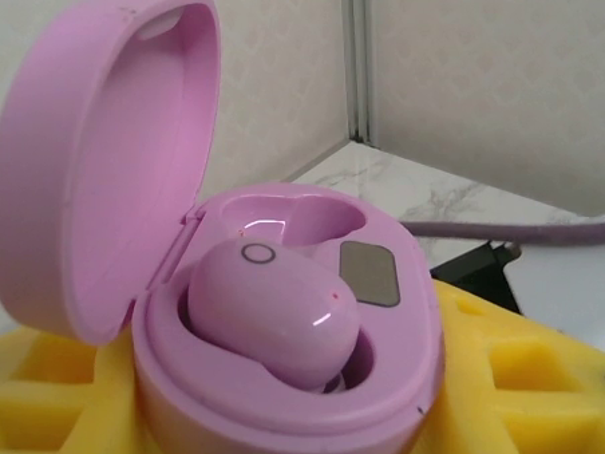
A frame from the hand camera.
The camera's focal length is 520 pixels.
> Am I right that the pink earbud at (264, 303) is wider than 3 centimetres?
no
> What's the physical length of the pink earbud at (264, 303)? In centimetres, please. Number only.
2.2
> At what distance from the camera does the pink charging case at (99, 232) appear? In centimetres, please. Number only.
7.1
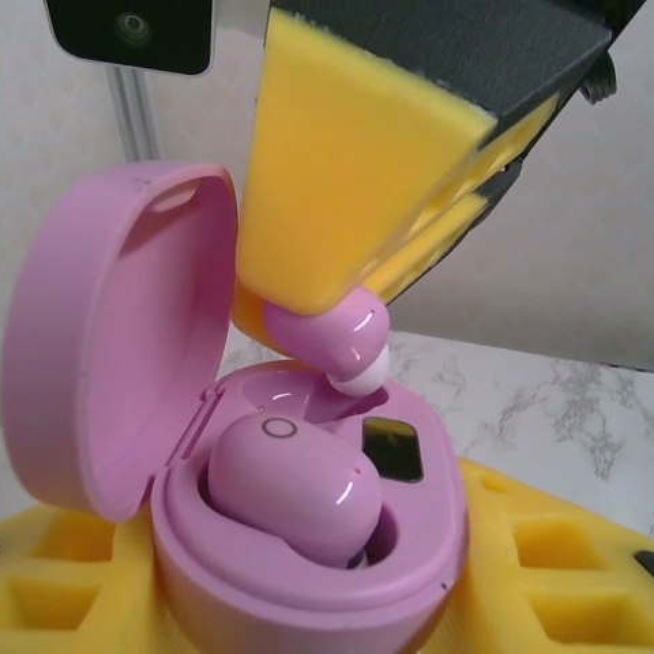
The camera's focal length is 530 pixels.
> At what distance from the camera does the pink charging case at (115, 405) appear? In centimetres, please. Number only.
6.9
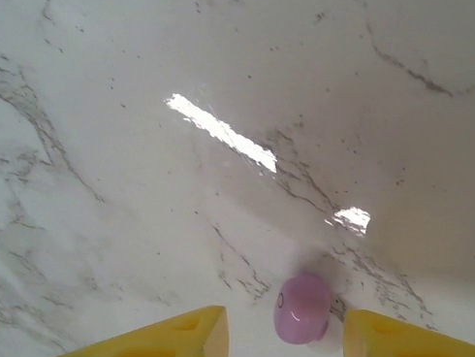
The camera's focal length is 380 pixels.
> At what distance from the camera does the pink earbud at (304, 299) appear? In centimetres, please. Number only.
10.3
